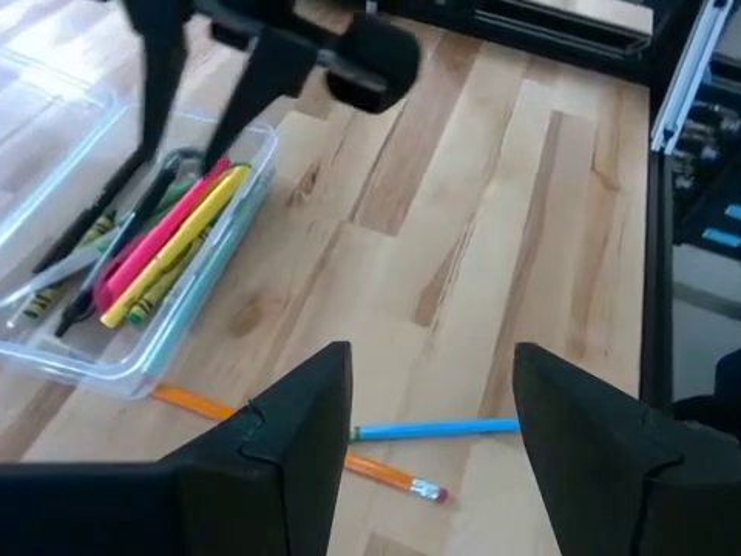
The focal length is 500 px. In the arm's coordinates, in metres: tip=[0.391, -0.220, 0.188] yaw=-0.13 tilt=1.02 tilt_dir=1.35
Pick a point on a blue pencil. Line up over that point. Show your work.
Blue pencil: pixel (429, 430)
Spot straight below the gripper: (361, 540)
Gap right in the image ≈ 0.035 m
Gap up in the image ≈ 0.056 m
Image right, in the arm's axes = (cos(yaw), sin(yaw)) = (cos(-0.13), sin(-0.13)) = (0.992, -0.130)
Image up, in the arm's axes = (-sin(yaw), cos(yaw)) = (0.130, 0.992)
Move = gap right × image right + gap up × image up = 0.035 × (0.992, -0.130) + 0.056 × (0.130, 0.992) = (0.042, 0.051) m
New position = tip + move = (0.391, -0.220) + (0.042, 0.051) = (0.433, -0.169) m
Length of the move = √(0.042² + 0.051²) = 0.066 m
Lined up before the move (within 0.02 m)? 0.066 ≥ 0.02, so no
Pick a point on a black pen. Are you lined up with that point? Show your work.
Black pen: pixel (76, 311)
Spot straight below the gripper: (361, 540)
Gap right in the image ≈ -0.178 m
Gap up in the image ≈ 0.116 m
Image right, in the arm's axes = (cos(yaw), sin(yaw)) = (cos(-0.13), sin(-0.13)) = (0.992, -0.130)
Image up, in the arm's axes = (-sin(yaw), cos(yaw)) = (0.130, 0.992)
Move = gap right × image right + gap up × image up = -0.178 × (0.992, -0.130) + 0.116 × (0.130, 0.992) = (-0.161, 0.138) m
New position = tip + move = (0.391, -0.220) + (-0.161, 0.138) = (0.230, -0.082) m
Length of the move = √((-0.161)² + 0.138²) = 0.212 m
Lined up (within 0.02 m)? 0.212 ≥ 0.02, so no
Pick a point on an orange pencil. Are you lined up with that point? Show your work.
Orange pencil: pixel (176, 396)
Spot straight below the gripper: (361, 540)
Gap right in the image ≈ -0.108 m
Gap up in the image ≈ 0.070 m
Image right, in the arm's axes = (cos(yaw), sin(yaw)) = (cos(-0.13), sin(-0.13)) = (0.992, -0.130)
Image up, in the arm's axes = (-sin(yaw), cos(yaw)) = (0.130, 0.992)
Move = gap right × image right + gap up × image up = -0.108 × (0.992, -0.130) + 0.070 × (0.130, 0.992) = (-0.098, 0.083) m
New position = tip + move = (0.391, -0.220) + (-0.098, 0.083) = (0.293, -0.137) m
Length of the move = √((-0.098)² + 0.083²) = 0.128 m
Lined up (within 0.02 m)? 0.128 ≥ 0.02, so no
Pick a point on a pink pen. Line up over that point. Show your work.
Pink pen: pixel (107, 294)
Spot straight below the gripper: (361, 540)
Gap right in the image ≈ -0.161 m
Gap up in the image ≈ 0.125 m
Image right, in the arm's axes = (cos(yaw), sin(yaw)) = (cos(-0.13), sin(-0.13)) = (0.992, -0.130)
Image up, in the arm's axes = (-sin(yaw), cos(yaw)) = (0.130, 0.992)
Move = gap right × image right + gap up × image up = -0.161 × (0.992, -0.130) + 0.125 × (0.130, 0.992) = (-0.143, 0.145) m
New position = tip + move = (0.391, -0.220) + (-0.143, 0.145) = (0.248, -0.075) m
Length of the move = √((-0.143)² + 0.145²) = 0.204 m
Lined up before the move (within 0.02 m)? 0.204 ≥ 0.02, so no
